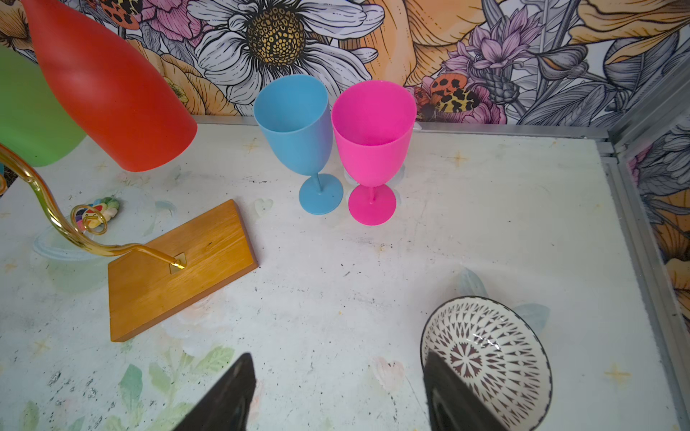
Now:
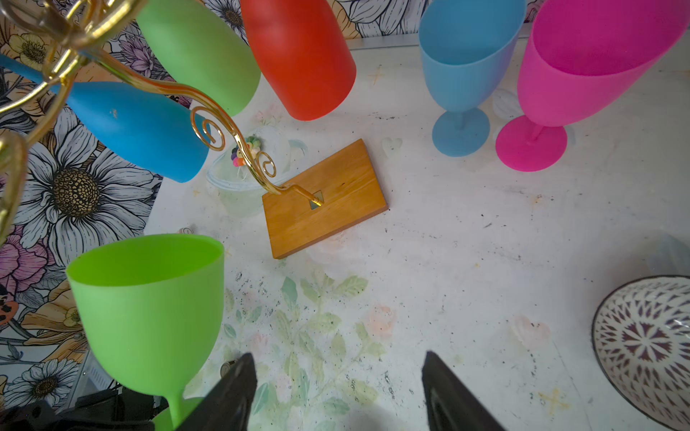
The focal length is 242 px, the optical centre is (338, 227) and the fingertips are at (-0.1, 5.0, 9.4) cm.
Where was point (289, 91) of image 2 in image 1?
[107, 139]
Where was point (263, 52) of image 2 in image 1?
[66, 97]
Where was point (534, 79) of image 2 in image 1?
[341, 147]
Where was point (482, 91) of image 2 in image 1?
[317, 158]
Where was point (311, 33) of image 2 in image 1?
[126, 86]
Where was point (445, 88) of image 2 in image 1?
[285, 153]
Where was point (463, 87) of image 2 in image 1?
[298, 152]
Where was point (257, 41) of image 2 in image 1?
[57, 84]
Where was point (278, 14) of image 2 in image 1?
[81, 61]
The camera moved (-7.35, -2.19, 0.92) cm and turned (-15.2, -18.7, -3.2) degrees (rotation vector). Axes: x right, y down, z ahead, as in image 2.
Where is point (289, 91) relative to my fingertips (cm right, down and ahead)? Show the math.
Match in image 1: (107, 139)
Lens distortion: small
With the camera's turn undone = (107, 139) rotated by (15.2, 18.7, 3.2) degrees = (213, 76)
Parallax in x = 213 - 289 = -76 px
Pixels from centre = 213 - 338 = -125 px
Depth = (focal length · move right - pixels from centre · move ahead) / parallax = (242 · (-7.35) - (-125) · 0.92) / (-76) = (-1778.7 - (-115)) / (-76) = -1663.7 / (-76) = 21.9 cm
Right of the camera ≈ -4.4 cm
Down from the camera ≈ -11.7 cm
From the fingertips = (right, down, depth) - fingertips = (-4.4, -11.7, 21.9) - (-0.1, 5.0, 9.4) = (-4.3, -16.7, 12.5) cm
If I closed now, would that point be between the fingertips? no
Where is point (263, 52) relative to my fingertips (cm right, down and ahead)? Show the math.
Match in image 1: (66, 97)
Lens distortion: small
With the camera's turn undone = (66, 97) rotated by (15.2, 18.7, 3.2) degrees = (179, 38)
Parallax in x = 179 - 263 = -84 px
Pixels from centre = 179 - 338 = -159 px
Depth = (focal length · move right - pixels from centre · move ahead) / parallax = (242 · (-7.35) - (-159) · 0.92) / (-84) = (-1778.7 - (-146.28)) / (-84) = -1632.42 / (-84) = 19.4 cm
Right of the camera ≈ -6.0 cm
Down from the camera ≈ -13.2 cm
From the fingertips = (right, down, depth) - fingertips = (-6.0, -13.2, 19.4) - (-0.1, 5.0, 9.4) = (-5.9, -18.2, 10.0) cm
If I closed now, would that point be between the fingertips? no
